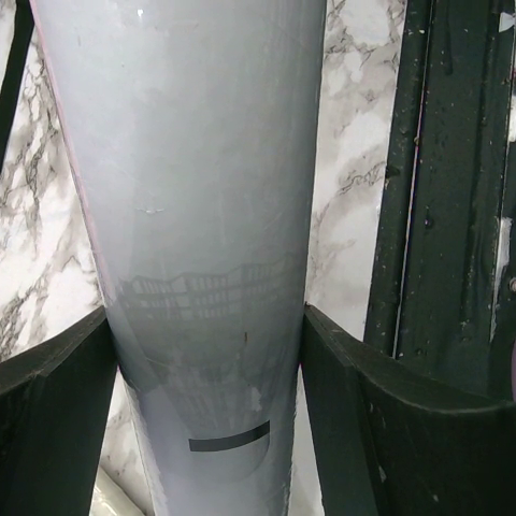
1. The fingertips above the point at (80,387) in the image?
yes
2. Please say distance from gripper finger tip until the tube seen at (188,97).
3.4 in
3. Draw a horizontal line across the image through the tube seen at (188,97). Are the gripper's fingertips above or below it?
below
